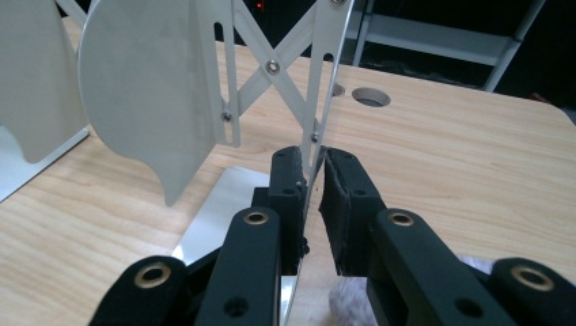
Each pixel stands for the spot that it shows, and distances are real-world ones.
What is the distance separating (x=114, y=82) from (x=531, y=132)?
1.402ft

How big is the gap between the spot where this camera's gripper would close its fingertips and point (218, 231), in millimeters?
126

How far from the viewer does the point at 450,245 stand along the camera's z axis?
0.220m

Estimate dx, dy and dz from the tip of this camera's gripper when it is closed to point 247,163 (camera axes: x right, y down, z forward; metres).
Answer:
(-0.045, -0.006, 0.159)

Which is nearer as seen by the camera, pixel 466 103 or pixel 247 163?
pixel 247 163

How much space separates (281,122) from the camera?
324 mm

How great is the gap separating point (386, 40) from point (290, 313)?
1.771 metres

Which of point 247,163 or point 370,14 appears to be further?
point 370,14

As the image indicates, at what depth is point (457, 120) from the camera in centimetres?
35.6

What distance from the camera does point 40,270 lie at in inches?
7.28

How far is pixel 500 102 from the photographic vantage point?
39.8cm

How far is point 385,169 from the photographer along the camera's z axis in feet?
0.916

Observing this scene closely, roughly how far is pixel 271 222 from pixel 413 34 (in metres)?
1.846

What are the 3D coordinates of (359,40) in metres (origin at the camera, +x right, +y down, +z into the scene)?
(0.414, -0.707, 1.694)

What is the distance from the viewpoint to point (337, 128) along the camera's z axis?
1.063ft

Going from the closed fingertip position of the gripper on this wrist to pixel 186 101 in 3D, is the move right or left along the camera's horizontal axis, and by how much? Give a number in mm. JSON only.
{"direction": "left", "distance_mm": 77}

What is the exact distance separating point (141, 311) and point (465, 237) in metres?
0.243

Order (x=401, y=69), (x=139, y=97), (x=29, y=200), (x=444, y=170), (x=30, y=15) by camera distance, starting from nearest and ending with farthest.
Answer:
1. (x=139, y=97)
2. (x=30, y=15)
3. (x=29, y=200)
4. (x=444, y=170)
5. (x=401, y=69)

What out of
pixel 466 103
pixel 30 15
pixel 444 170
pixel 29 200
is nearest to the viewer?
pixel 30 15

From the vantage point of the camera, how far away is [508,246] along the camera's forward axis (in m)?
0.224

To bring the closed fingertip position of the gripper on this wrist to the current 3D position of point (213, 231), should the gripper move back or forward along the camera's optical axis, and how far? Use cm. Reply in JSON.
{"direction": "forward", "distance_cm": 10.2}

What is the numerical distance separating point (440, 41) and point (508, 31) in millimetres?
307

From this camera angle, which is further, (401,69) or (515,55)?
(401,69)

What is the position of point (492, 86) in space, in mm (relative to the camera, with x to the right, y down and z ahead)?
(1124, -420, 1606)

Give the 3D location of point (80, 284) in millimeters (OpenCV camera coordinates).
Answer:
(-127, 75, 181)

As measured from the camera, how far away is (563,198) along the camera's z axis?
26.7 centimetres

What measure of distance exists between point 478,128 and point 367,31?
1516mm
